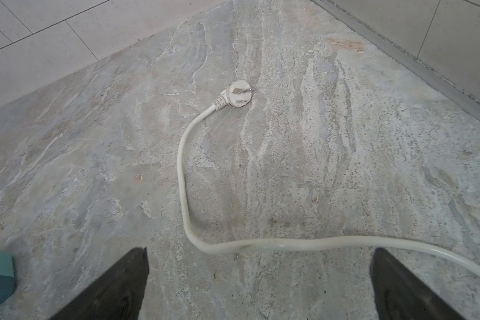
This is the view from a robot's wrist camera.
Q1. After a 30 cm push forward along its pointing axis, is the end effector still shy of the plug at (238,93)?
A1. Nope.

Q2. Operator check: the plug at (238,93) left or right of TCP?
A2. My answer: left.

